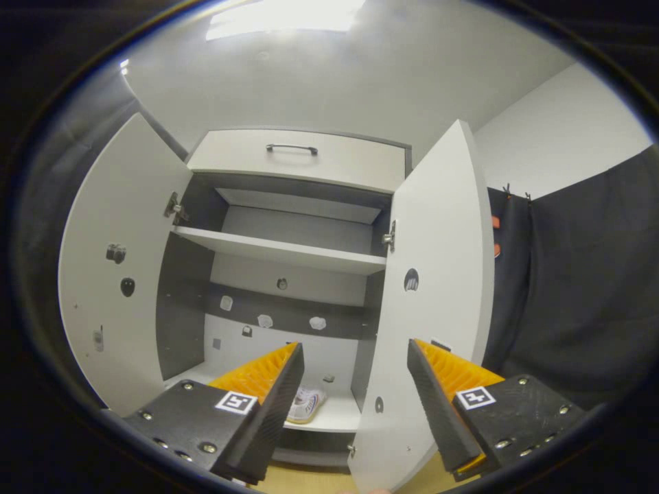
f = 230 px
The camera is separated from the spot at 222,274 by 638 millimeters.
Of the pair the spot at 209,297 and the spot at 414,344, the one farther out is the spot at 209,297.
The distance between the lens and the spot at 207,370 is 510 millimeters.
